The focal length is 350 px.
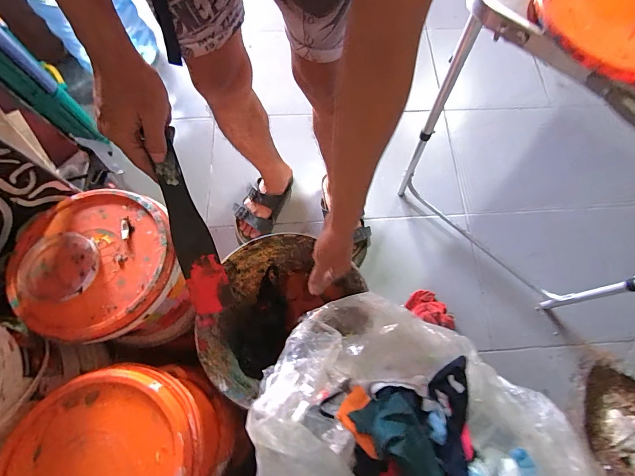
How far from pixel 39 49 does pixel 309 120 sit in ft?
2.761

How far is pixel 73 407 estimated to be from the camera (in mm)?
469

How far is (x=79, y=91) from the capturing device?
1241mm

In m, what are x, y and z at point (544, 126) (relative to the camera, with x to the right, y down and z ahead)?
(0.815, -0.401, 1.144)

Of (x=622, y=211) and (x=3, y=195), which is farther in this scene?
(x=622, y=211)

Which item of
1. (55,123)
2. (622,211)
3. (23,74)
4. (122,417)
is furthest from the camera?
(622,211)

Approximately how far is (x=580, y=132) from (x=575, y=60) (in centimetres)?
95.0

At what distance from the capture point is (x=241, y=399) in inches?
24.13

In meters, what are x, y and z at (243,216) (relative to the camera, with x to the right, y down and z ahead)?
(-0.211, -0.068, 1.042)

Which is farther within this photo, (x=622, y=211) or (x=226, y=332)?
(x=622, y=211)

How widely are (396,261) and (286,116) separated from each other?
0.690m

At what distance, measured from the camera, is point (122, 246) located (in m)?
0.538

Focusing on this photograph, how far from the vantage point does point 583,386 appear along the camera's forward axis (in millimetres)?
899

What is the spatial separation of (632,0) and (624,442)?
3.350 feet

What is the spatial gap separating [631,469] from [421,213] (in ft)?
2.691

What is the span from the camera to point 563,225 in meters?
1.168

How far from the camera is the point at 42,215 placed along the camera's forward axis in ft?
1.805

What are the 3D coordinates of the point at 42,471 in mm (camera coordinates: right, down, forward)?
(-310, 264, 448)

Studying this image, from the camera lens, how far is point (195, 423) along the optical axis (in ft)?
1.566

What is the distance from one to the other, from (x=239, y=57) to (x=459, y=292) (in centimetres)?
82.8

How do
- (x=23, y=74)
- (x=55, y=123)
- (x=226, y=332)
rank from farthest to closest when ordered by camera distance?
(x=55, y=123), (x=23, y=74), (x=226, y=332)

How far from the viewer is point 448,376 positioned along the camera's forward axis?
571mm

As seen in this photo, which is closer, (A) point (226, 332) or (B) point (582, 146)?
(A) point (226, 332)
